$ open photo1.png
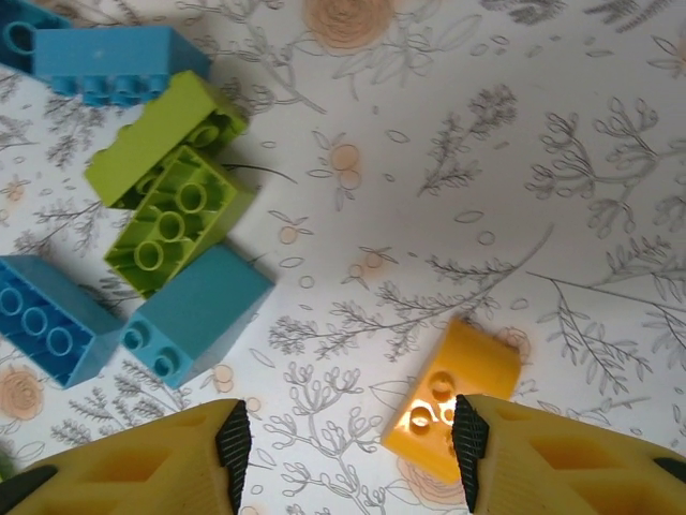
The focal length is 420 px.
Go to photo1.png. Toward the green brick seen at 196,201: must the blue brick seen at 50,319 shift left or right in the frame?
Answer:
right
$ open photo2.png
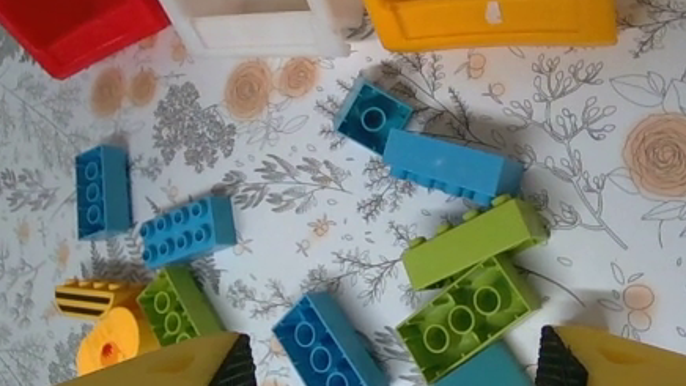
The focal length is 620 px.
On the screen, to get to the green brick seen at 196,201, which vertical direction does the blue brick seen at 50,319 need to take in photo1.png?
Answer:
up
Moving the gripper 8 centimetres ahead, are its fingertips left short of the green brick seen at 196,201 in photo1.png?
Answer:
Yes
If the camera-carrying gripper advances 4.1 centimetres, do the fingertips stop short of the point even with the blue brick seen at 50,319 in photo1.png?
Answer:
Yes
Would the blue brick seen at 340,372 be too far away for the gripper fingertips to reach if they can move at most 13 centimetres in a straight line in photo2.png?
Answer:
Yes
